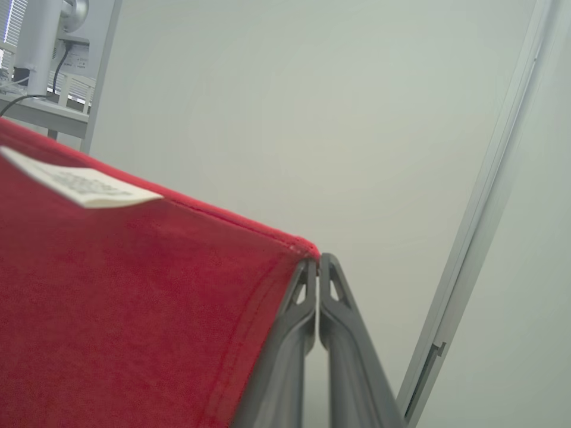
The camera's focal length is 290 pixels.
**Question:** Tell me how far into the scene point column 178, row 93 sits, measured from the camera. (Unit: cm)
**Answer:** I'd estimate 77 cm.

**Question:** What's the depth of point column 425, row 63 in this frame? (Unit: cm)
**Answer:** Maybe 61 cm.

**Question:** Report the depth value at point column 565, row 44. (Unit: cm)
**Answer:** Somewhere near 53 cm.

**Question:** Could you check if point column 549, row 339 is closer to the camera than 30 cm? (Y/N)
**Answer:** N

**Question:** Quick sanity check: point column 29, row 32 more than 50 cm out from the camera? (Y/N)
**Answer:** Y

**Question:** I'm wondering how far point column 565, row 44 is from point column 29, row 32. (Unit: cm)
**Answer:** Approximately 150 cm.

